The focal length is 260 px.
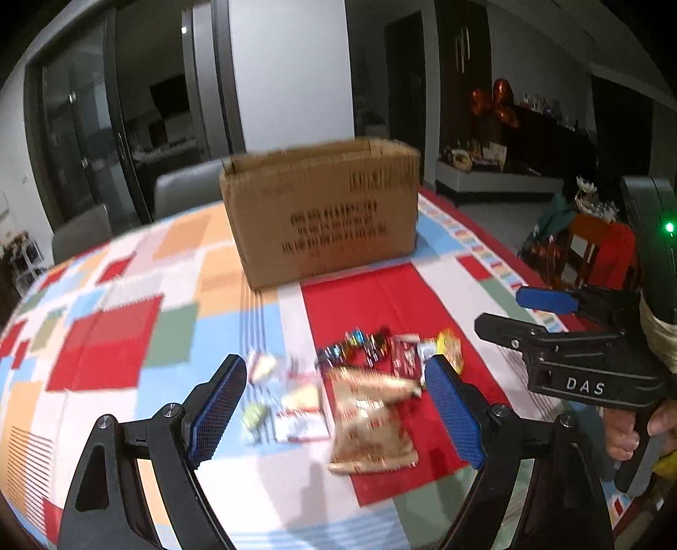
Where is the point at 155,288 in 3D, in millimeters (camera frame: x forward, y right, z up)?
(358, -300, -2)

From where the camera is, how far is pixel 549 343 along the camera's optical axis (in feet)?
0.322

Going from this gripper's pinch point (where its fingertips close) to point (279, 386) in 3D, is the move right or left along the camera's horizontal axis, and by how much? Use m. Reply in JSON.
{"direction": "left", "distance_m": 0.050}

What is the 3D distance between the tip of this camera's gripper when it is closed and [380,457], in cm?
9.7

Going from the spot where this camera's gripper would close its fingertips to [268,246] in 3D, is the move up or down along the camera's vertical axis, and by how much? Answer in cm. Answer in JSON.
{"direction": "up", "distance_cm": 8.3}

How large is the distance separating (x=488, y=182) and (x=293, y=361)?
8.304 feet

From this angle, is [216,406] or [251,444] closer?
[216,406]

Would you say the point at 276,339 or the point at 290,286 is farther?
the point at 290,286

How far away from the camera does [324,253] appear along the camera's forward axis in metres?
0.319

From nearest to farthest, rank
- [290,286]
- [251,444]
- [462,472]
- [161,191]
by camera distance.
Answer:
[462,472], [251,444], [290,286], [161,191]

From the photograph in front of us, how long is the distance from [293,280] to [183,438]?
278 mm

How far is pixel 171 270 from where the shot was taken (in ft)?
1.299

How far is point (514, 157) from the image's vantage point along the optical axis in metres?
2.096

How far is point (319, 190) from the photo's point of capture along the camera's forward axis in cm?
26.6

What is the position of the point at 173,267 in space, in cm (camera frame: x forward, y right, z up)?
(40.2, -29.1, 3.6)

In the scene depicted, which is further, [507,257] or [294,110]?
[294,110]

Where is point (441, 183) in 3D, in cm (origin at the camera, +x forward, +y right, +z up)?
(226.4, 103.5, 102.4)

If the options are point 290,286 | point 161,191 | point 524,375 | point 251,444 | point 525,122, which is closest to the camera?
point 251,444

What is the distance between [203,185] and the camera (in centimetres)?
64.2

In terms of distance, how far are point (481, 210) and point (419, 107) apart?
4.230ft

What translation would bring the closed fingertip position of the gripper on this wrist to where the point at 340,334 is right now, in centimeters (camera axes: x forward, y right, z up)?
(14.1, 0.6, -1.4)

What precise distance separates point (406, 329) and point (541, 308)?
0.468 feet

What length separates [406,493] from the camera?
5.67 inches

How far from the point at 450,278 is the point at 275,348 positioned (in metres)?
0.240

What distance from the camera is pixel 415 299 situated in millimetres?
302

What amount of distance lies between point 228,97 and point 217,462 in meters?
1.431

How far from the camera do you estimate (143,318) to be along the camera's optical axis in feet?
1.000
